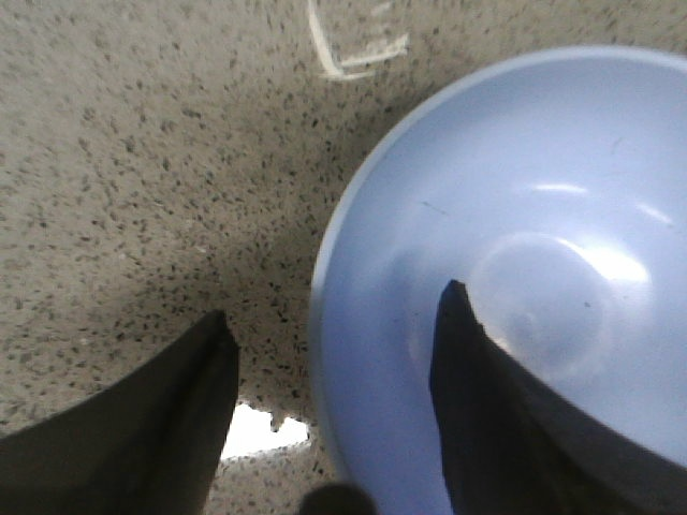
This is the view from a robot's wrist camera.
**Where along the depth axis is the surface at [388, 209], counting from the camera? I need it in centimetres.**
14.0 centimetres

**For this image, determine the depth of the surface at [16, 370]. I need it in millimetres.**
171 millimetres

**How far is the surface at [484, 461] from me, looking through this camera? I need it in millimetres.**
88 millimetres

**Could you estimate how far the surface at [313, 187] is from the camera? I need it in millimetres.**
176 millimetres

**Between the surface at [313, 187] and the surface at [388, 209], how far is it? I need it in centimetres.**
4.3 centimetres

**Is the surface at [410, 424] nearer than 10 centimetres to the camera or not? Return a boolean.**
false

